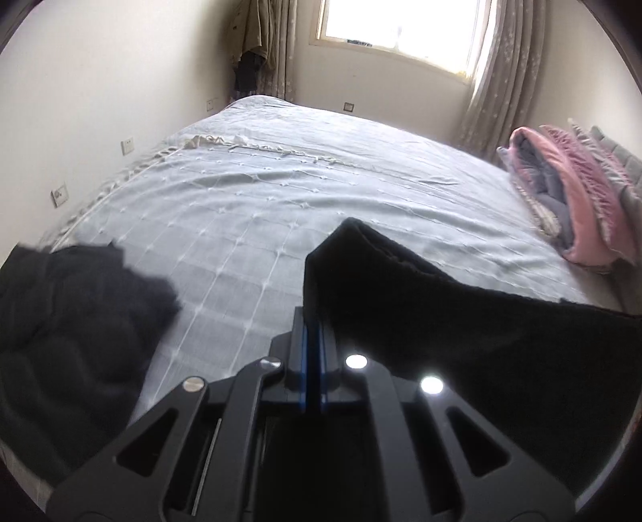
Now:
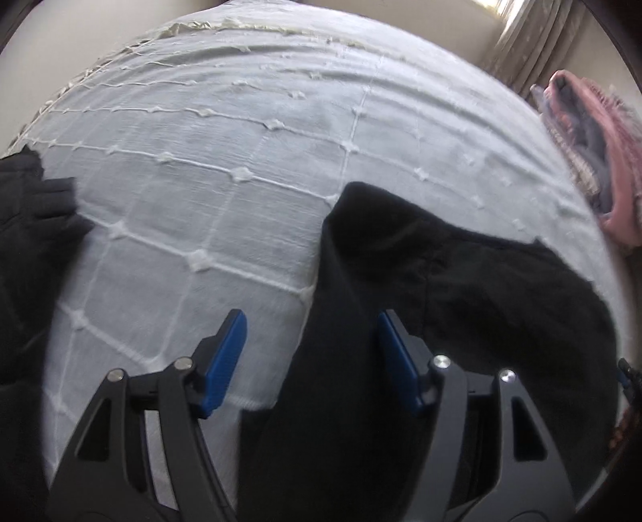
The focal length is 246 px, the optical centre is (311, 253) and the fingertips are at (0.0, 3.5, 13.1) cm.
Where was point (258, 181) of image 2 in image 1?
[275, 290]
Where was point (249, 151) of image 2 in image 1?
[268, 270]
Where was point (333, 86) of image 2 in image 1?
[317, 214]
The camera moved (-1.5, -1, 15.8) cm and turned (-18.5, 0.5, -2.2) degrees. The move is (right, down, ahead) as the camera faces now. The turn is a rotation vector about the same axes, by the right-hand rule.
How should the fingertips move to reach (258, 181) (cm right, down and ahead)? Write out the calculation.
Same point in image 1: (275, 290)
Lens distortion: too large to triangulate
Depth by eye ≈ 16.0 cm
Right of the camera ≈ -3.7 cm
Down from the camera ≈ -5.0 cm
From the fingertips = (right, down, depth) - fingertips = (-3.7, -5.0, 16.0) - (0.0, 3.5, 13.1) = (-3.7, -8.5, 2.9) cm
Between the fingers? no
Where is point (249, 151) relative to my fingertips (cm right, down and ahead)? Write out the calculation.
Same point in image 1: (268, 270)
Lens distortion: too large to triangulate
Depth by eye ≈ 17.2 cm
Right of the camera ≈ -4.7 cm
Down from the camera ≈ -7.8 cm
From the fingertips = (right, down, depth) - fingertips = (-4.7, -7.8, 17.2) - (0.0, 3.5, 13.1) = (-4.7, -11.3, 4.1) cm
Between the fingers? no
